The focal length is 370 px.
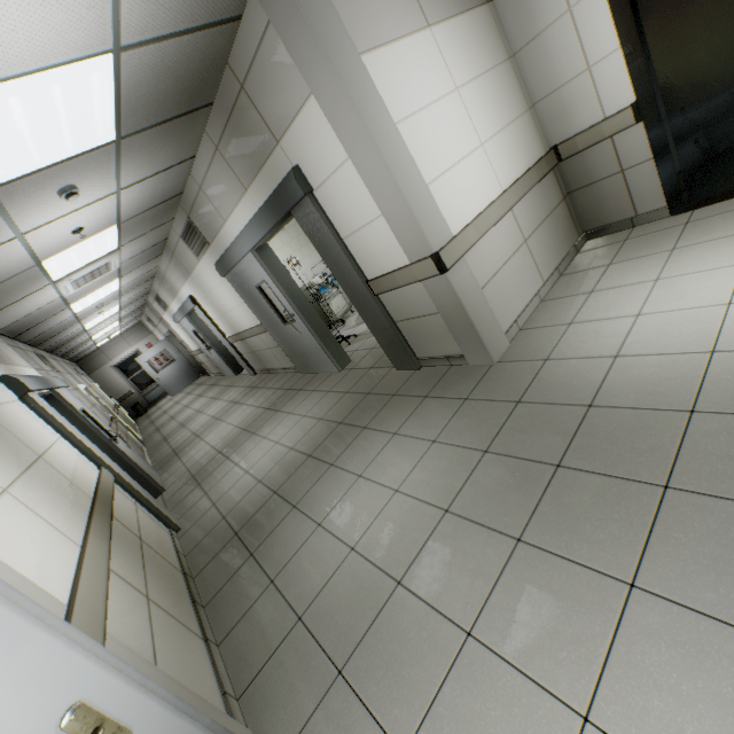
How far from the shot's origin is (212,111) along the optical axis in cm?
364

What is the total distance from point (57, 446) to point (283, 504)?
209 cm

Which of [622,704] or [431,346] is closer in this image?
[622,704]

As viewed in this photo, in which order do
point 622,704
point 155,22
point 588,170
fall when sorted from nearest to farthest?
point 622,704
point 155,22
point 588,170

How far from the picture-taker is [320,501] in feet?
10.3

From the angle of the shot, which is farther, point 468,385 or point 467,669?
point 468,385

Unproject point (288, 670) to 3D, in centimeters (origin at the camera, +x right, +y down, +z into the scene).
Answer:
(-43, 167, 202)

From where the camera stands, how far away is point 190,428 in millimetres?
8445

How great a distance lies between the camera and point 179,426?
9.45 meters

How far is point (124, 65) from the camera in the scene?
2385mm

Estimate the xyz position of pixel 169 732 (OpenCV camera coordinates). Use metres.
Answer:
(-0.65, 1.20, 1.21)

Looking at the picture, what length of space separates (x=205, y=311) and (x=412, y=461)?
727 centimetres

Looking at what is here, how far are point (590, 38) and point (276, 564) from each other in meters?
5.20

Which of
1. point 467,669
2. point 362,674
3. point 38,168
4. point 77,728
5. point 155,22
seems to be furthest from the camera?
point 38,168

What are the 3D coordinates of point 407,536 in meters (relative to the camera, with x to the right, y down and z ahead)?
(0.26, 1.06, 2.30)

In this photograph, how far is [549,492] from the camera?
1.99m

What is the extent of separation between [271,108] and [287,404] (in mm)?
3928

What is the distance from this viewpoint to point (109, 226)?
4.60m

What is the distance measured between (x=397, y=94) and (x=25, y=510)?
360 centimetres

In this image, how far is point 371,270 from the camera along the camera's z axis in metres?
3.65

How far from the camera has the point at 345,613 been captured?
211 cm

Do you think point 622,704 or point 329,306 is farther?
point 329,306

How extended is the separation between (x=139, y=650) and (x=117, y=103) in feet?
11.4
